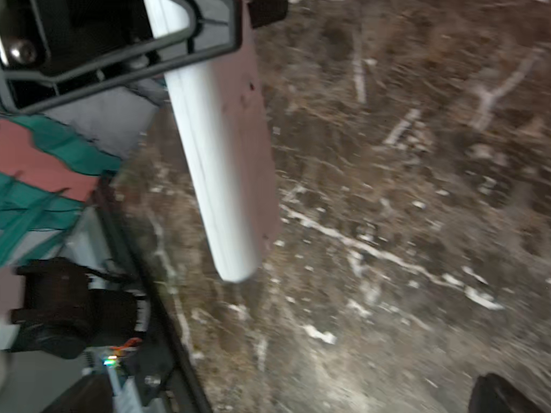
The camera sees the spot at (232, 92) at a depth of 5 inches.
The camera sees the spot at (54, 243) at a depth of 28 inches.
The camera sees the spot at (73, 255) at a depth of 27 inches.
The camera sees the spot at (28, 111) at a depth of 5 inches.
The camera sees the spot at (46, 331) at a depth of 14 inches.
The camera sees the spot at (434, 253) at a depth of 11 inches.
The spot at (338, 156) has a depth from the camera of 14 inches.
